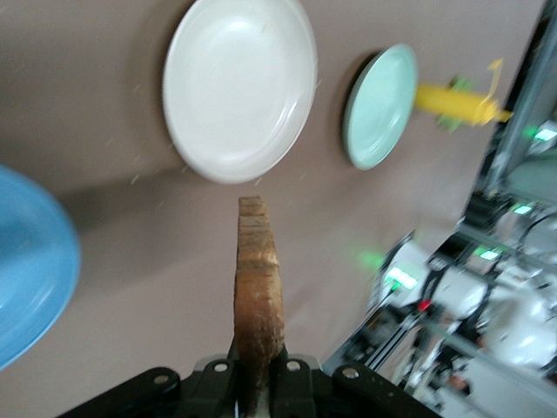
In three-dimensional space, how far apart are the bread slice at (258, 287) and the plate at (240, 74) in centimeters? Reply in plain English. ~29.5 centimeters
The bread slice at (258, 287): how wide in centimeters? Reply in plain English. 1.7 centimeters, roughly.
